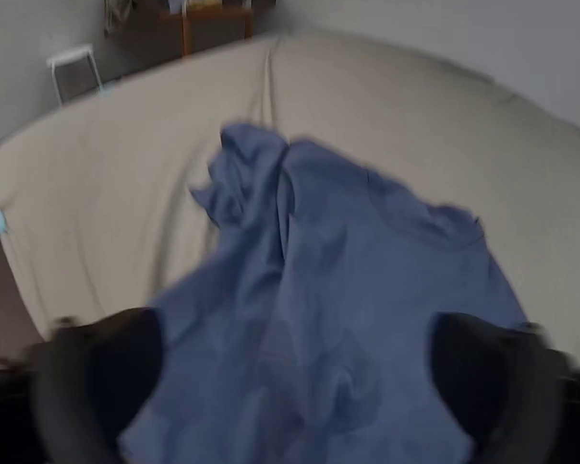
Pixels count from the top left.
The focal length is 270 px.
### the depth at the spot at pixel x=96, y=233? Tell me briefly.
I'd estimate 0.260 m.

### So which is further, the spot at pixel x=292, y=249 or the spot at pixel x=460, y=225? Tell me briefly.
The spot at pixel x=460, y=225, I'd say.

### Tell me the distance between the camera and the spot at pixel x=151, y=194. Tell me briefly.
The depth is 0.303 m.

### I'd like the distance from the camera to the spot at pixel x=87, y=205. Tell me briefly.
The depth is 0.283 m.

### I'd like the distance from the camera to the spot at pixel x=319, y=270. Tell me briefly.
Its depth is about 0.254 m.

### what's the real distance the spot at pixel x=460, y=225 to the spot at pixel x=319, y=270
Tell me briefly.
It's about 0.192 m.

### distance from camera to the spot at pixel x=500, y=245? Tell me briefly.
That's 0.296 m.

